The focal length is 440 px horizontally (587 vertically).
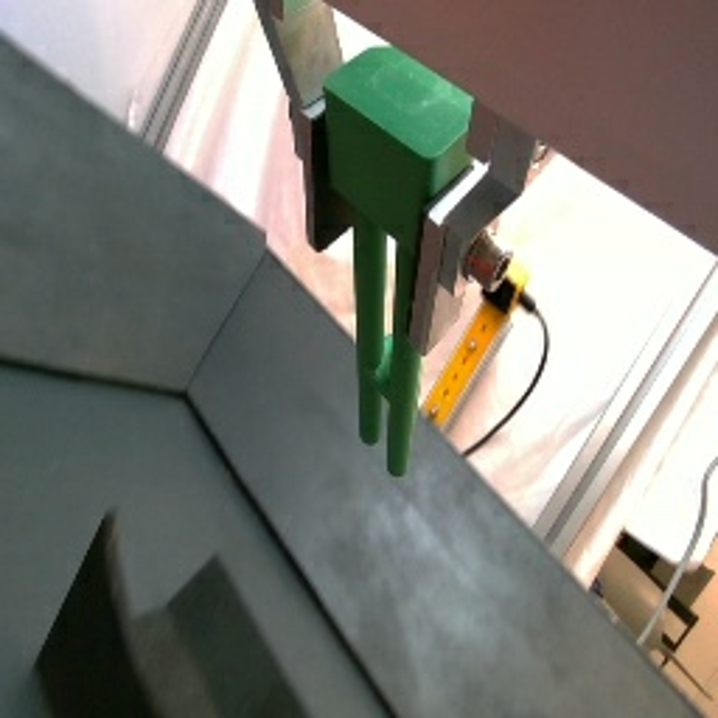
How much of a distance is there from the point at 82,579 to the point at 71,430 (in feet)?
0.575

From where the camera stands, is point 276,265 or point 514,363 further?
point 276,265

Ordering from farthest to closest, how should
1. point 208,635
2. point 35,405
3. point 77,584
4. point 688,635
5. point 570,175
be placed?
point 688,635
point 570,175
point 35,405
point 208,635
point 77,584

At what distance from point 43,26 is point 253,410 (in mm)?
707

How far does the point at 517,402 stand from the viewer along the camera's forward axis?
1.796 feet

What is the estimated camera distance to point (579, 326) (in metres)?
0.548

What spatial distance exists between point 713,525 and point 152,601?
0.561 meters

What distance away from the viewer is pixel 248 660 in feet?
0.897

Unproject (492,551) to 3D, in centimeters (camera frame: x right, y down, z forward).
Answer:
(14.2, 14.2, 43.8)

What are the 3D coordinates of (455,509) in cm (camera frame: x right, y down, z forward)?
(11.0, 11.6, 45.9)

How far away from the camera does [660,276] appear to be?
517 mm

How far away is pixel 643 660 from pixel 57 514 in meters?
0.493

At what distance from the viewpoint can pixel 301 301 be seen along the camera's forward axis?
0.602m

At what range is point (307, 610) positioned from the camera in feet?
1.292

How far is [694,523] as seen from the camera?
1.518 feet

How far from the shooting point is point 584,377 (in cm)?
53.6

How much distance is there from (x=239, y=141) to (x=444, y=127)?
31.80 inches

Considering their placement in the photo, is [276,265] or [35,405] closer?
[35,405]

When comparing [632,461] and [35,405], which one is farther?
[632,461]

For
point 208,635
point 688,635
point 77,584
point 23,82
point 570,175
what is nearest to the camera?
point 77,584

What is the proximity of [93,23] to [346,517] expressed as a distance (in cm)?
86.7

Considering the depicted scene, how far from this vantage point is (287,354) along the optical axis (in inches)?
21.67

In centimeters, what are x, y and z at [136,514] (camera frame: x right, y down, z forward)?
(-16.6, 8.9, 33.8)
